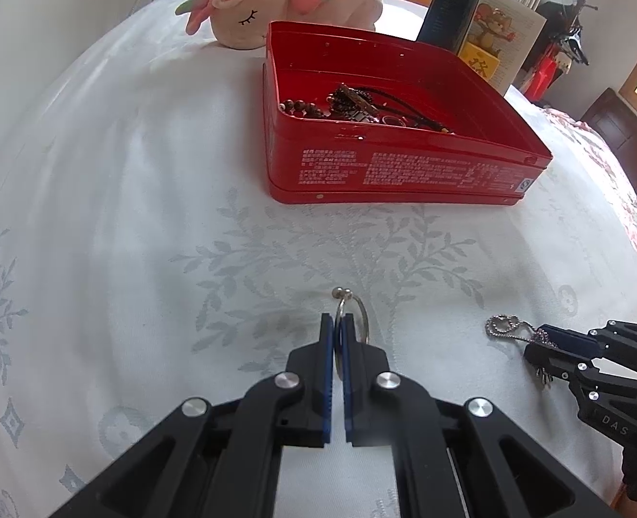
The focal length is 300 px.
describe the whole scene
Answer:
A black two-jaw gripper holds a silver ring-like piece with small ball ends above a table covered in a white leaf-patterned cloth. Behind it is an open red box with dark cords and beads inside, and on the right a second black gripper holds a silver chain. At the back are part of a pinkish plush toy, a card or box with a cartoon picture on it, and some red and black items.
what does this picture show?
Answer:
Two black grippers handling silver jewelry-like pieces over a white patterned tablecloth, with an open red box of beads and cords behind them.
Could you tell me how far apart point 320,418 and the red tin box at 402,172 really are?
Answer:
Approximately 0.166 m
